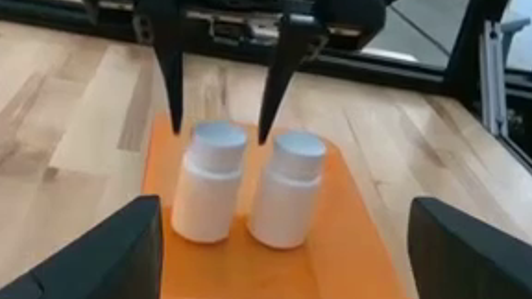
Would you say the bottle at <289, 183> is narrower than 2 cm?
nope
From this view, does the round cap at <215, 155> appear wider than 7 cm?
nope
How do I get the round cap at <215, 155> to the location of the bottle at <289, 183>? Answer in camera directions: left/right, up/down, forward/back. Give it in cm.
4.7 right / 1.9 down / 2.1 forward
